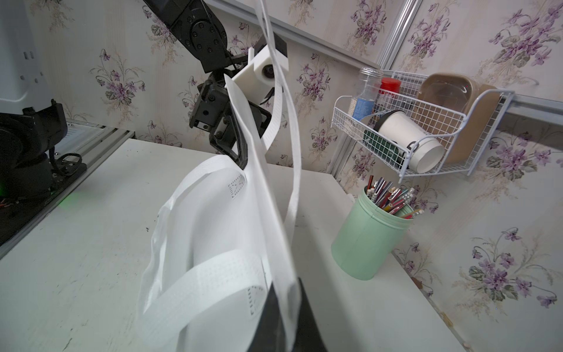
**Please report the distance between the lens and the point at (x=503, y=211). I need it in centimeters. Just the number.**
37.7

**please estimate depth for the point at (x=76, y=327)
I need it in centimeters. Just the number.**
22.6

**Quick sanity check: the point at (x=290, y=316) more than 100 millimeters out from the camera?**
nope

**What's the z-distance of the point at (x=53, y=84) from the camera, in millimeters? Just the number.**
524

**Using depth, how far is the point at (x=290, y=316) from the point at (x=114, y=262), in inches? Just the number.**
13.6

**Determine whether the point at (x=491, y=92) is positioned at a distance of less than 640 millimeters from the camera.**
yep

